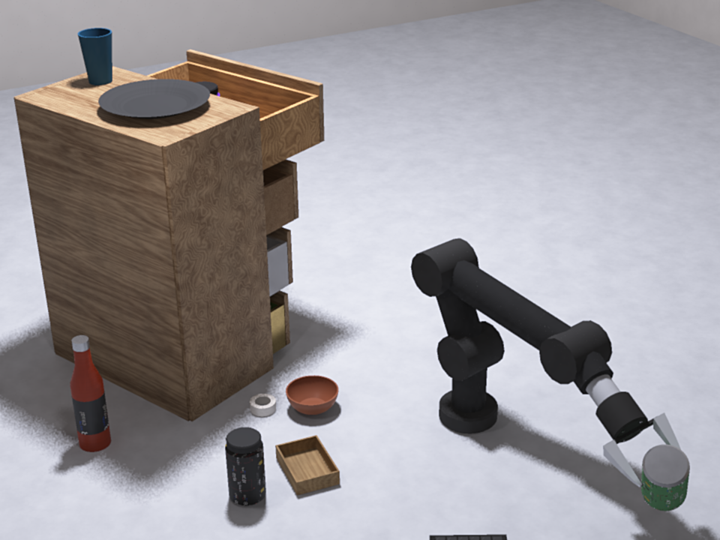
Is the plate seen at (154, 98) nearer to the camera than the can seen at (664, 477), or the other way round? Answer: can
When you look at this photo, can you tell me which of the two, the tray seen at (307, 465) or the surface at (38, 353), is positioned farther away from the camera that took it? Answer: surface at (38, 353)
Is the jar seen at (245, 466) in excess of 3 m from the lens? (yes/no) Answer: No.
What's the depth to the surface at (160, 406) (m)? Just the number. Answer: 2.31
I need to know: is the surface at (634, 459) over 3.8 m from the camera? (yes/no) Answer: No.
